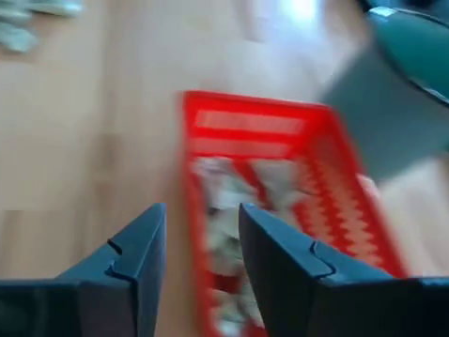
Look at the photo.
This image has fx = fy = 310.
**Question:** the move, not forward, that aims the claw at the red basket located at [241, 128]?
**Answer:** Right by 3.2cm, up by 0.6cm

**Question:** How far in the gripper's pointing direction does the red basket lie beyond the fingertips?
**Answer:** Approximately 11.5cm

